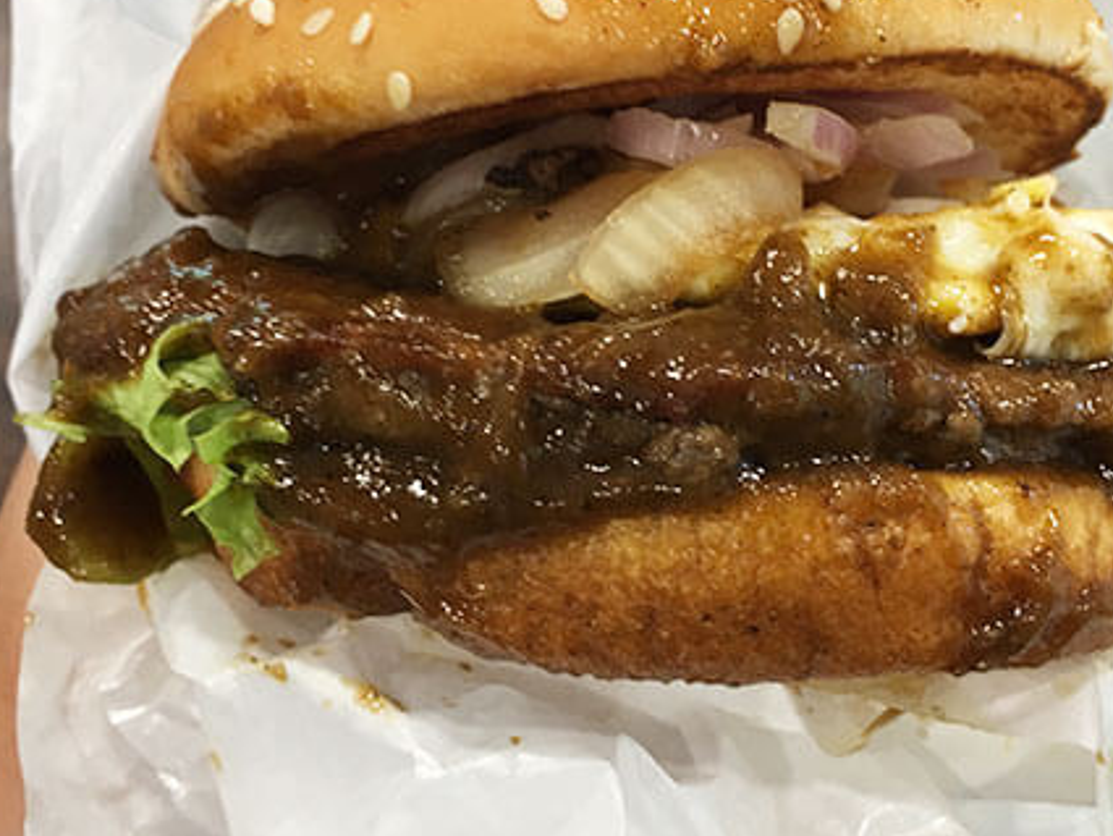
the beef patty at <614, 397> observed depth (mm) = 174
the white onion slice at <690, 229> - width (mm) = 12
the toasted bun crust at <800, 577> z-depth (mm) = 174
